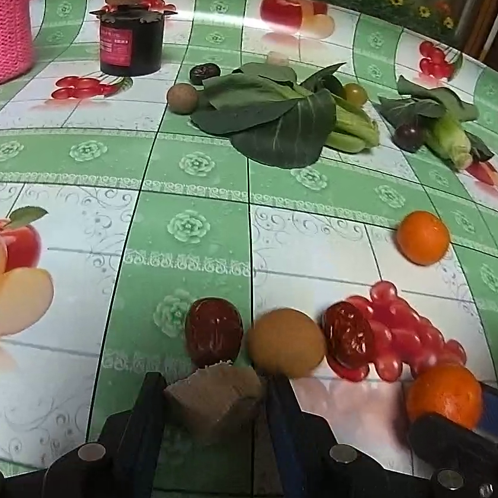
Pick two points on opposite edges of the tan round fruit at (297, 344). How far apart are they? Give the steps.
Physical span ≈ 2.8 cm
Opposite edges: (247, 335), (325, 349)
Apparent span = √((325 − 247)² + (349 − 335)²) = 79 px
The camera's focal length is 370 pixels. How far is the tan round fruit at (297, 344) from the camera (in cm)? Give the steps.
Distance = focal length × physical span ÷ apparent span = 370 × 2.8 ÷ 79 = 13.1 cm
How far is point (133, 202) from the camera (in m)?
0.180
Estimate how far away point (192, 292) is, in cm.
15.4
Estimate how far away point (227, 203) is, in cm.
18.8
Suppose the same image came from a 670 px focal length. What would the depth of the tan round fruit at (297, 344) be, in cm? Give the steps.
Distance = focal length × physical span ÷ apparent span = 670 × 2.8 ÷ 79 = 23.7 cm
